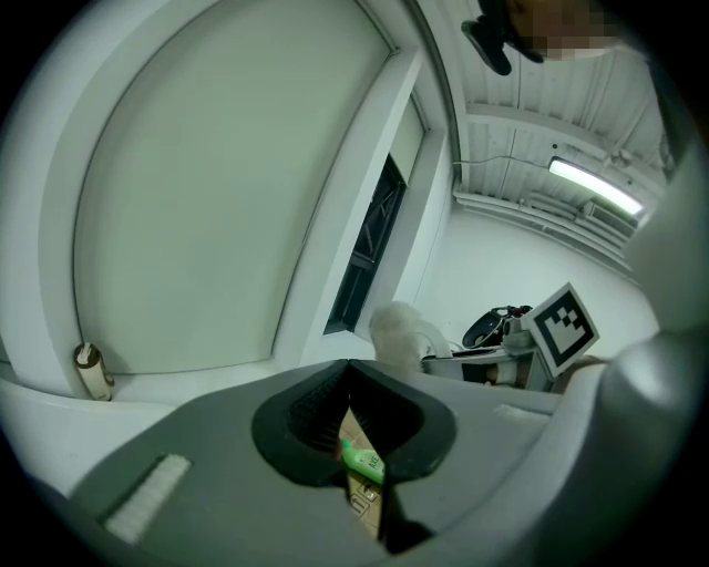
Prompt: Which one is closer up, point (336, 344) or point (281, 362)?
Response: Point (281, 362).

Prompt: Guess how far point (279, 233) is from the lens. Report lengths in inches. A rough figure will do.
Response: 24 in.

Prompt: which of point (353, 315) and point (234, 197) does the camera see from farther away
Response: Point (353, 315).

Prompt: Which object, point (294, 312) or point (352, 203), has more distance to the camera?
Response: Point (294, 312).

